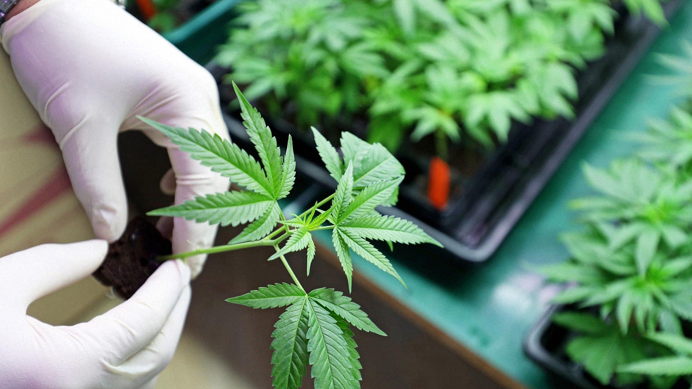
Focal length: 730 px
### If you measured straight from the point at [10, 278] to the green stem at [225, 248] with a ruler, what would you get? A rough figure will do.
12 centimeters

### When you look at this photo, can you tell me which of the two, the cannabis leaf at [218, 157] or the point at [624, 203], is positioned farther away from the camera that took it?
The point at [624, 203]

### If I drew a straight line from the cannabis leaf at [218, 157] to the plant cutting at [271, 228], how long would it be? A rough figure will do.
4 centimeters

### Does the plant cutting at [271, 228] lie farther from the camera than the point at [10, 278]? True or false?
False

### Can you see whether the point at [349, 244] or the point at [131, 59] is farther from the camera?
The point at [131, 59]

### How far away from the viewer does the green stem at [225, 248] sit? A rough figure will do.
36 centimeters

